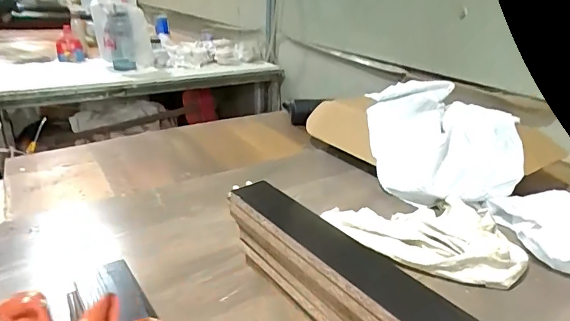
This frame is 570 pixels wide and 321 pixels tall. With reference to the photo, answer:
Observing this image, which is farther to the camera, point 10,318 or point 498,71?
point 498,71

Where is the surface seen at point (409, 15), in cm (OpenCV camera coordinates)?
(47.9, -55.6, 159.1)

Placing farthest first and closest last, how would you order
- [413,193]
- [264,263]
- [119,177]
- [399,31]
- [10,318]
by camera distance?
[399,31]
[119,177]
[413,193]
[264,263]
[10,318]

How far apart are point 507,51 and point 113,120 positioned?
191.2 cm

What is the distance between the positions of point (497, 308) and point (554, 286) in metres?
0.113

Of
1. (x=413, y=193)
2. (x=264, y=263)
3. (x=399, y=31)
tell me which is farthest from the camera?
(x=399, y=31)

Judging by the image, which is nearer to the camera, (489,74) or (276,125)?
(276,125)

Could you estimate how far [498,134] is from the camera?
765 millimetres

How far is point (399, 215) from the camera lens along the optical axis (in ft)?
2.325

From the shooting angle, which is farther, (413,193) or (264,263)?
(413,193)

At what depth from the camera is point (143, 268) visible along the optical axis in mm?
586

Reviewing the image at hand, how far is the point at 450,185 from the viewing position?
0.716 m

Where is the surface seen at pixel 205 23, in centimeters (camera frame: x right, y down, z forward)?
(-42.3, -72.5, 218.6)

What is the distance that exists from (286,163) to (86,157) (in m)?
0.478

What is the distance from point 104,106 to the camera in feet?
7.078

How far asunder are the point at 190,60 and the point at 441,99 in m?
1.122

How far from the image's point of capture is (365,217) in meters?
0.671

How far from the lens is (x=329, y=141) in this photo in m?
1.000

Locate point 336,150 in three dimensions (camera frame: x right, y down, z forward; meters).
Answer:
(0.125, -0.024, 1.012)

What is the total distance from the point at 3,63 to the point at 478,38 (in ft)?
8.073

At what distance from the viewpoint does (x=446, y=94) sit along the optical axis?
0.942 meters

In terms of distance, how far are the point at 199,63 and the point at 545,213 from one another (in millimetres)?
1420

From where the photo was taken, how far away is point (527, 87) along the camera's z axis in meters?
1.852
